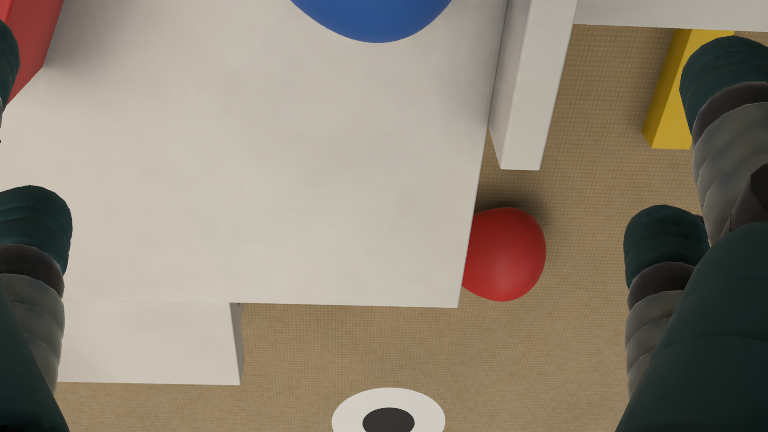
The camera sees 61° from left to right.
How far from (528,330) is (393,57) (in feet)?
3.31

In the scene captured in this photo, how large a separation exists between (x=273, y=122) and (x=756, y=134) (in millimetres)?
371

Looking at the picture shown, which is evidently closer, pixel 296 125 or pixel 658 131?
pixel 296 125

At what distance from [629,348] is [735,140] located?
0.04 metres

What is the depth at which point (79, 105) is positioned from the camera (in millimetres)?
423

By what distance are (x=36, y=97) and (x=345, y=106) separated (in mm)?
197

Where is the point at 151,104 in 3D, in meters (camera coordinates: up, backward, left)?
(0.072, -0.423, 0.150)

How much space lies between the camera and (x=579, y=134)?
3.420 feet

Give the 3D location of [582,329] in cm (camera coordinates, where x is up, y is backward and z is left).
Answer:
(-22.8, -131.8, -39.9)

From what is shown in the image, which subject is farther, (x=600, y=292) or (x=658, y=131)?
(x=600, y=292)

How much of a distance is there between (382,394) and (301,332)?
258 millimetres

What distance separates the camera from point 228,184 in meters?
0.46

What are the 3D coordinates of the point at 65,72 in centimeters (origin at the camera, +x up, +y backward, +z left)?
(9.0, -40.9, 19.9)

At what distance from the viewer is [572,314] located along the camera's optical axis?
1.29 meters

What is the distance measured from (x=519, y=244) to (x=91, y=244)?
0.68m

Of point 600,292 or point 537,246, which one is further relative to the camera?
point 600,292

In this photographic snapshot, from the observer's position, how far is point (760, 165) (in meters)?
0.08

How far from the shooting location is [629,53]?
0.96 metres

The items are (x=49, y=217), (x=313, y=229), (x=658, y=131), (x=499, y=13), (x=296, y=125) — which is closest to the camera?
(x=49, y=217)

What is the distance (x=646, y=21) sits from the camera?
1.965 ft

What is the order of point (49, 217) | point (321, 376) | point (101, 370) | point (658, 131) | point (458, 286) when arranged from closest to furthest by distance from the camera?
point (49, 217), point (458, 286), point (101, 370), point (658, 131), point (321, 376)

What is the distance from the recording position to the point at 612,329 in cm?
131.9

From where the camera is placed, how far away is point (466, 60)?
1.339 ft
